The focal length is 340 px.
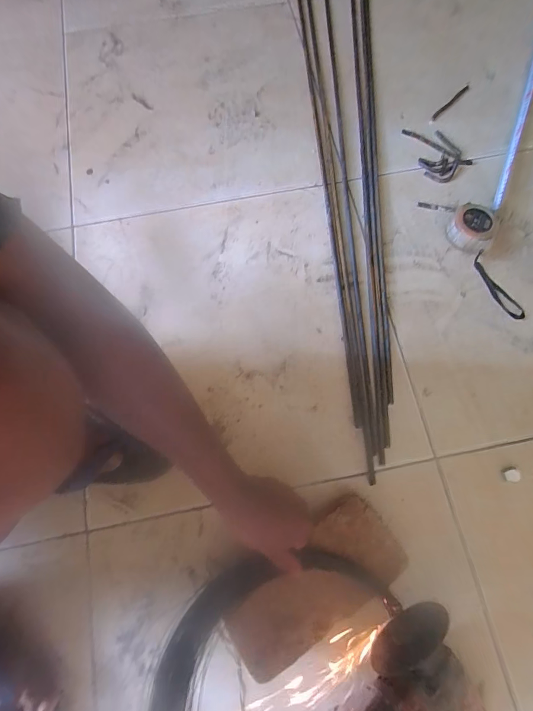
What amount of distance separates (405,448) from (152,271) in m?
0.49

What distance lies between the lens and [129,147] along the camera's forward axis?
2.082 ft

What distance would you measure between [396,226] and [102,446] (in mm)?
575

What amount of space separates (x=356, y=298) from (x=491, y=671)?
51.0 cm

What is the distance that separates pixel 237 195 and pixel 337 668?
2.252ft

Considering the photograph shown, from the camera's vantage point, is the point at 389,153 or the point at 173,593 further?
the point at 389,153

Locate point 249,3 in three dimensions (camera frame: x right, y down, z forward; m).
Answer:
(-0.035, -0.732, 0.716)

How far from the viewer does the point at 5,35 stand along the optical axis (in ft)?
2.22

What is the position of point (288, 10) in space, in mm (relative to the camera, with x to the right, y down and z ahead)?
(46, -716, 715)

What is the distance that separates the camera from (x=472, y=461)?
1.594ft

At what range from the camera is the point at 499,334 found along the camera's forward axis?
531 millimetres

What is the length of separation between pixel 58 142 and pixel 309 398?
0.64 metres

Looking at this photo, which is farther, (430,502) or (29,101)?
(29,101)

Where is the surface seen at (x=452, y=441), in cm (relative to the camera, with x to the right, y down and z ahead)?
(26.8, 12.4, 49.7)

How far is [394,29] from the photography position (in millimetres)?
707

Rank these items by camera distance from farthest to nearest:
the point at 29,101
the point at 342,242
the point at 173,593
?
the point at 29,101, the point at 342,242, the point at 173,593

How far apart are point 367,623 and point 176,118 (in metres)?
0.83

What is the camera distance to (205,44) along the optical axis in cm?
66.5

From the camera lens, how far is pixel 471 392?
51.3 centimetres

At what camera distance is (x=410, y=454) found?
0.50 meters

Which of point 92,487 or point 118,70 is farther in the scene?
point 118,70

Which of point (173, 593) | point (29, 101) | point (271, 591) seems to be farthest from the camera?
point (29, 101)

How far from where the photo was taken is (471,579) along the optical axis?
44.3cm
